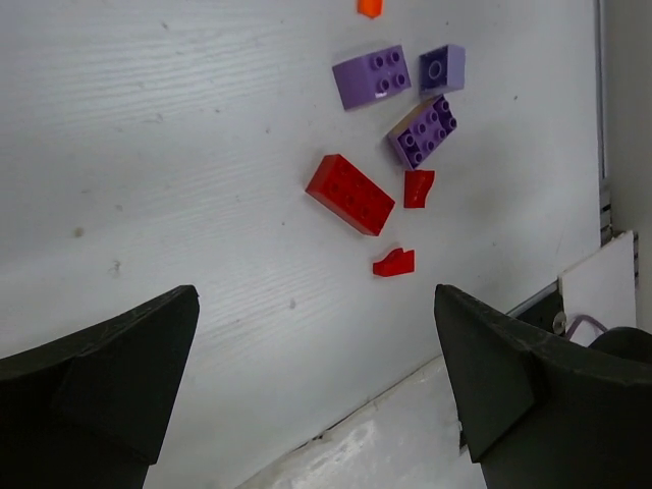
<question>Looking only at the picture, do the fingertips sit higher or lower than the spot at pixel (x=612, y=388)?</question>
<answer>In the picture, the fingertips appear higher than the spot at pixel (x=612, y=388).</answer>
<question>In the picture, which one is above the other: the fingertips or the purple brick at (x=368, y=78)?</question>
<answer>In the picture, the purple brick at (x=368, y=78) is above the fingertips.</answer>
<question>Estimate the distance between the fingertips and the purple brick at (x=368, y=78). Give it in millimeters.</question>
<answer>The fingertips are 193 mm from the purple brick at (x=368, y=78).</answer>
